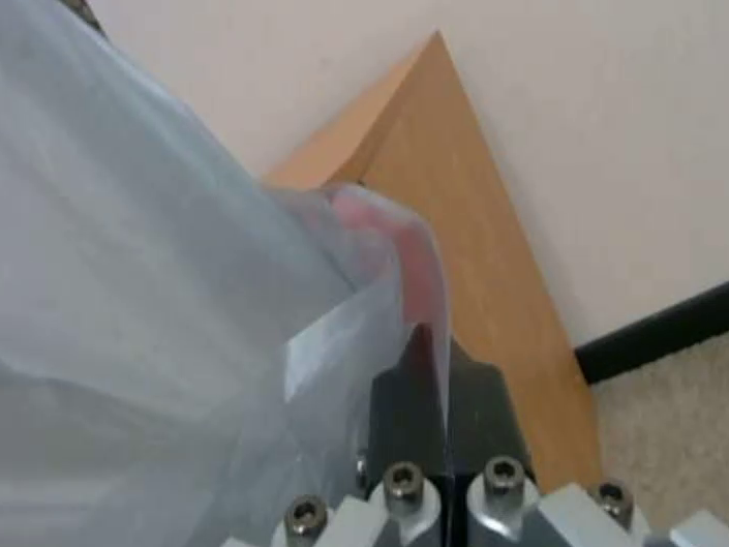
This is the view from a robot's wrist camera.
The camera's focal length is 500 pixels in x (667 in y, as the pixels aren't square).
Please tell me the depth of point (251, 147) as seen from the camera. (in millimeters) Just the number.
732
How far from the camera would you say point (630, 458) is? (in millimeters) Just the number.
618
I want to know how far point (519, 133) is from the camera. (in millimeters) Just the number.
621
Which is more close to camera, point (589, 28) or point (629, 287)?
point (589, 28)
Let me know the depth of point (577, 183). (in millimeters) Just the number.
626
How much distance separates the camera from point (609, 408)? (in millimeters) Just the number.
689
